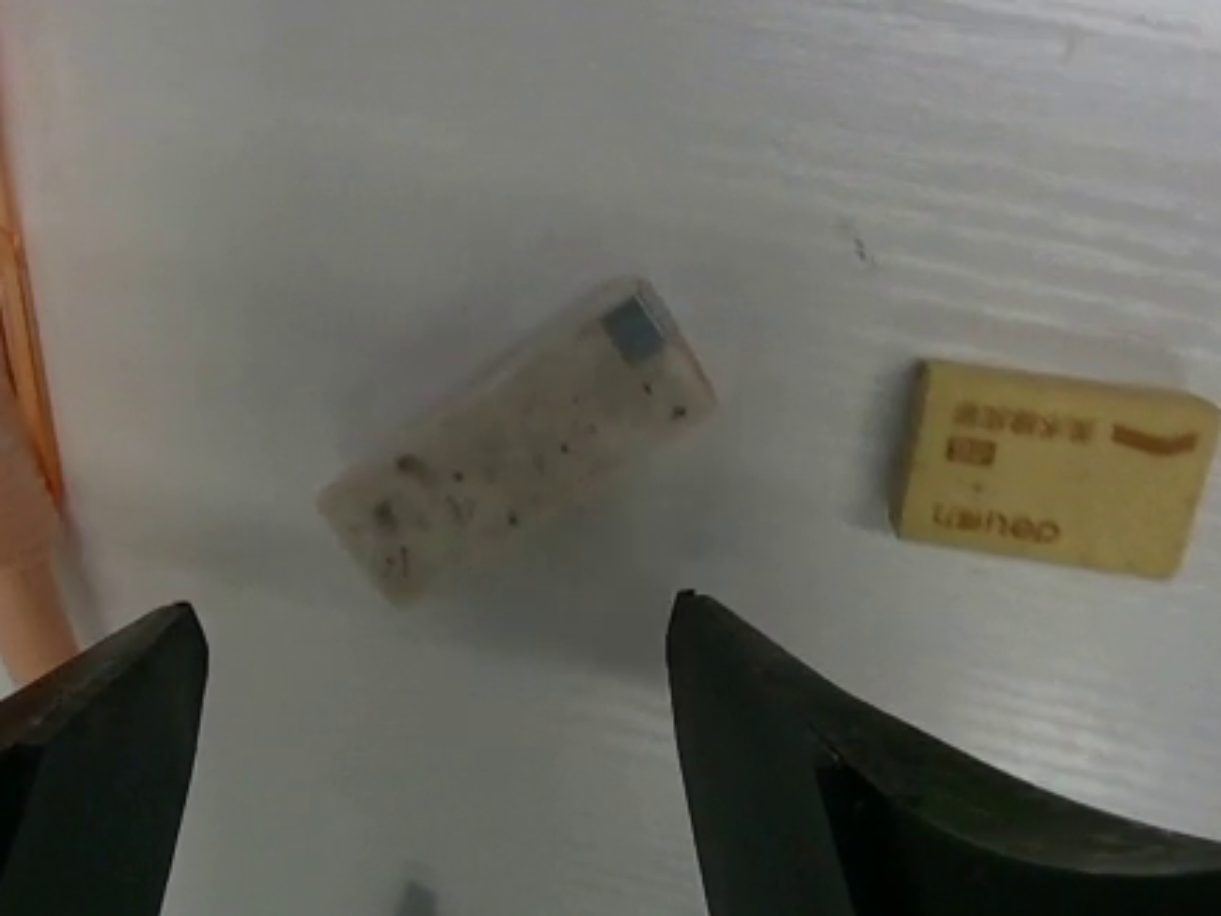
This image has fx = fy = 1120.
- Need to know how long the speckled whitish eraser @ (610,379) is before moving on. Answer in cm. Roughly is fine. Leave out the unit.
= 6
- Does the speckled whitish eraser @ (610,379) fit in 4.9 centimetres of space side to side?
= yes
